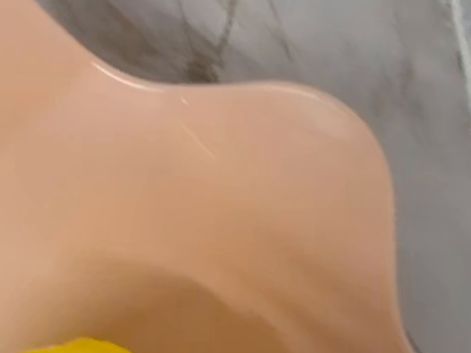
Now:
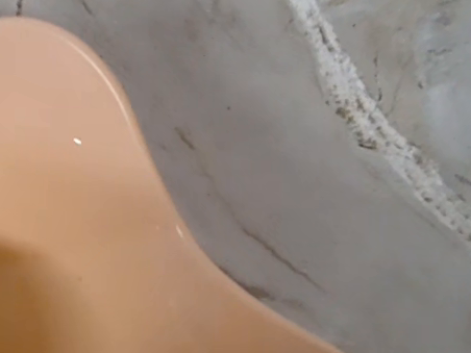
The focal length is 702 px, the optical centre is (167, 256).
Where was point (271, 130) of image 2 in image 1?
[428, 222]
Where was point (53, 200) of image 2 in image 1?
[285, 257]
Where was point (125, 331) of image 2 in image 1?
out of view
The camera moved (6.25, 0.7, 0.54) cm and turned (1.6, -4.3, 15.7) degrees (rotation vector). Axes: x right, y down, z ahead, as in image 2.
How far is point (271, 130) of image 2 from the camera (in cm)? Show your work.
In image 1: (428, 222)
Lens distortion: small, but non-square pixels can throw off triangulation
Estimated depth ≈ 21.0 cm
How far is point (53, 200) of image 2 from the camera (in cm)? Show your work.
In image 1: (285, 257)
Lens distortion: small
Without the rotation = (285, 257) rotated by (-1.6, 4.3, -15.7) degrees = (338, 237)
Shift in x = 338 − 53 = 285 px
Pixels from centre = 338 − 167 = 171 px
Depth = (focal length × move right − pixels from centre × move ahead) / shift = (702 × 6.25 − 171 × 0.54) / 285 = (4387.5 − 92.34) / 285 = 4295.16 / 285 = 15.1 cm
